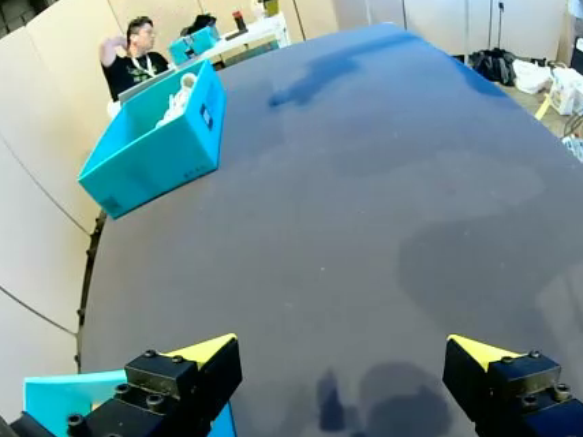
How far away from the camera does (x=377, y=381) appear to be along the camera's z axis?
9.89 inches

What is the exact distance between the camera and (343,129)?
1.705 feet

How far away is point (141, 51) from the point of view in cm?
153.5

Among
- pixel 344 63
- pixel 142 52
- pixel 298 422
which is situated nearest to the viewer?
pixel 298 422

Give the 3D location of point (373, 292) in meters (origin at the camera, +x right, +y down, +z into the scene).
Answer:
(0.092, 0.085, 0.313)

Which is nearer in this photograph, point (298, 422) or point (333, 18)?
point (298, 422)

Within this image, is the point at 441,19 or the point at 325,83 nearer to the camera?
the point at 325,83

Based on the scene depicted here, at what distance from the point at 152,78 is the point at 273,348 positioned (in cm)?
153.9

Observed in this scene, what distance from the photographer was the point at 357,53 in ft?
2.457

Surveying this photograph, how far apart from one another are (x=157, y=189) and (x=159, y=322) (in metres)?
0.292

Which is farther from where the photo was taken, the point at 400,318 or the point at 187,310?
the point at 187,310

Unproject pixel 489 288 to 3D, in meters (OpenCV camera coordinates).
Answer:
(0.221, 0.080, 0.264)

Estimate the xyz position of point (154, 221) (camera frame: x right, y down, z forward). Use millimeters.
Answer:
(-274, 4, 532)

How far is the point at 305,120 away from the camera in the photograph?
1.885 ft

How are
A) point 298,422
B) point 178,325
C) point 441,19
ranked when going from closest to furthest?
point 298,422 → point 178,325 → point 441,19

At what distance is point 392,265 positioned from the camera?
12.82 inches

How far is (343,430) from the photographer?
230 mm

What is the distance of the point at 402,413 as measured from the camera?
222 mm

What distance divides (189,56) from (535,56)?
2.980m

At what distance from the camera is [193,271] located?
42.2 centimetres

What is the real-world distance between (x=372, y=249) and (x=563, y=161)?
0.381 meters

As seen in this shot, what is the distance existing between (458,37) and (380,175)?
92.14 inches

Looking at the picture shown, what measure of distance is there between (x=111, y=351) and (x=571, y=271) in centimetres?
69.2
